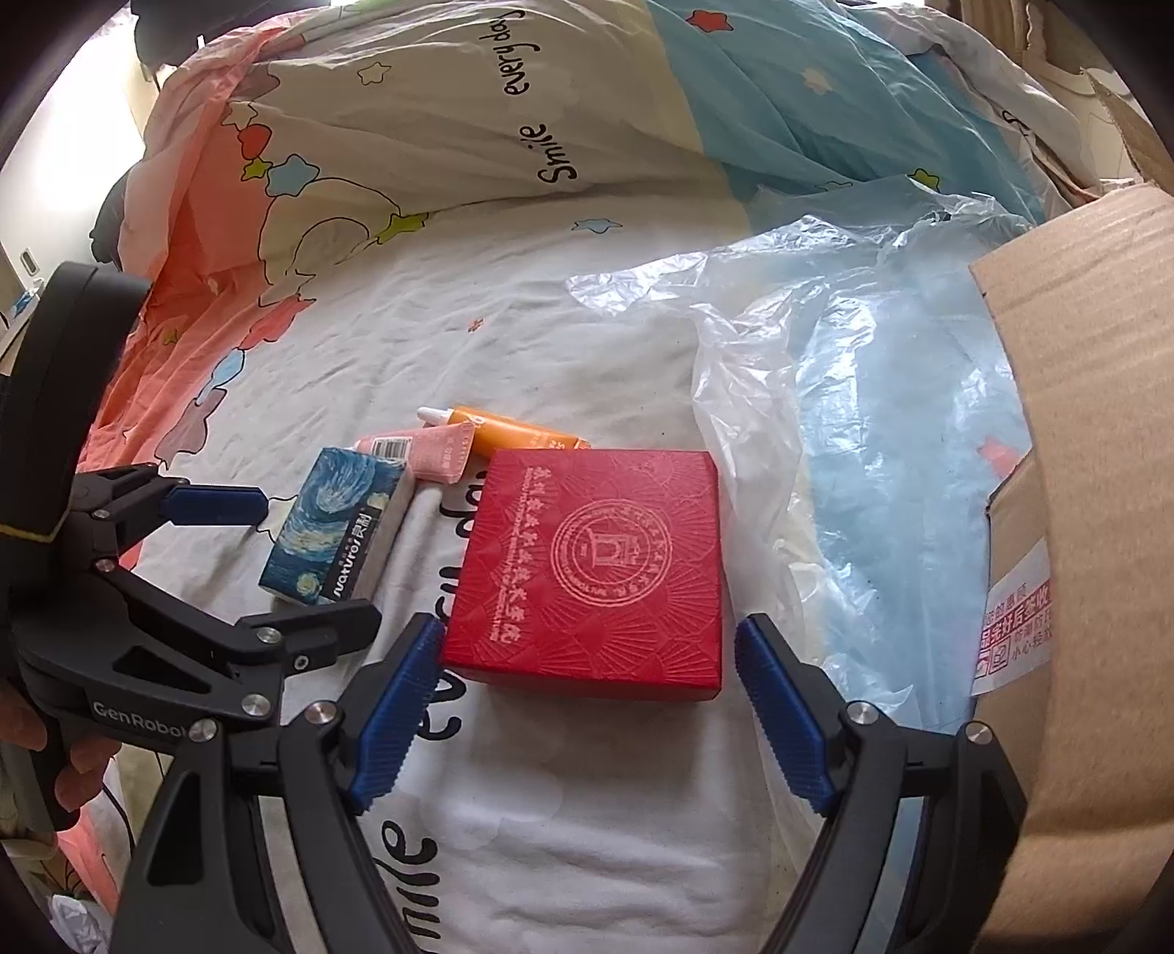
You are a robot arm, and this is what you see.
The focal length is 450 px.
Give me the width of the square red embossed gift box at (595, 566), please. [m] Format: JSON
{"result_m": 0.07}
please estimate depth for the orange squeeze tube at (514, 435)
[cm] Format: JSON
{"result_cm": 17}
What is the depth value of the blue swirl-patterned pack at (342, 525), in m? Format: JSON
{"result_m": 0.14}
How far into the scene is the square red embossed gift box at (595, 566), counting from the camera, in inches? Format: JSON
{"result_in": 4}
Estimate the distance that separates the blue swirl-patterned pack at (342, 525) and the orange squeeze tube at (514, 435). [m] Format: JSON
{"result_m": 0.07}
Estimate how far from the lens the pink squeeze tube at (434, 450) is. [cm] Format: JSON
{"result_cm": 17}
